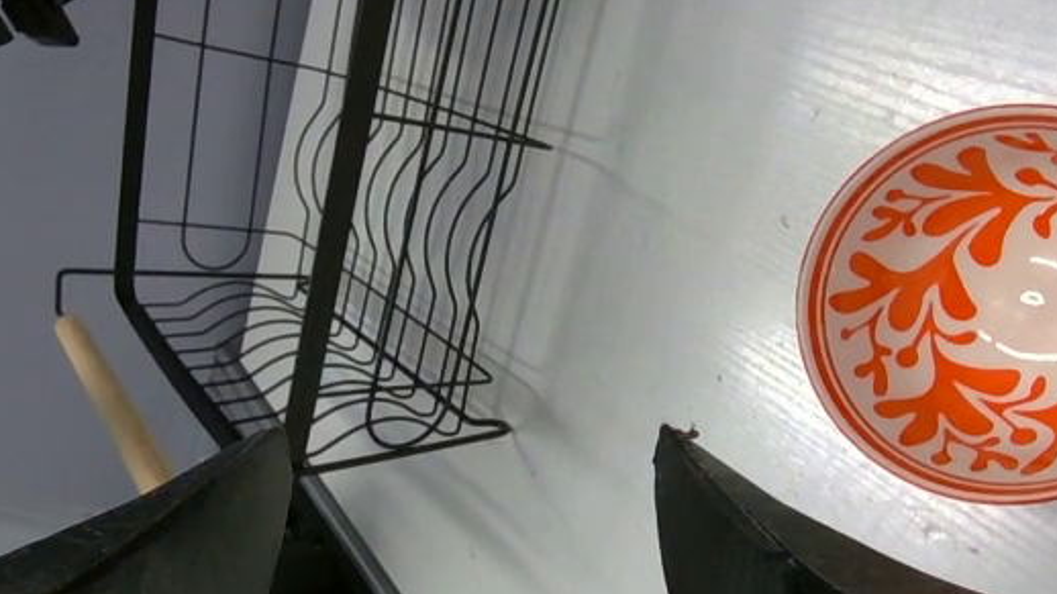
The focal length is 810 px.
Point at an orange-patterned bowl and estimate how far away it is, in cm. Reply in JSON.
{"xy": [968, 272], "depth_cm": 27.2}
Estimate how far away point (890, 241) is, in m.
0.274
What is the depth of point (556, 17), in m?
0.445
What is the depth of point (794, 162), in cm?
33.7
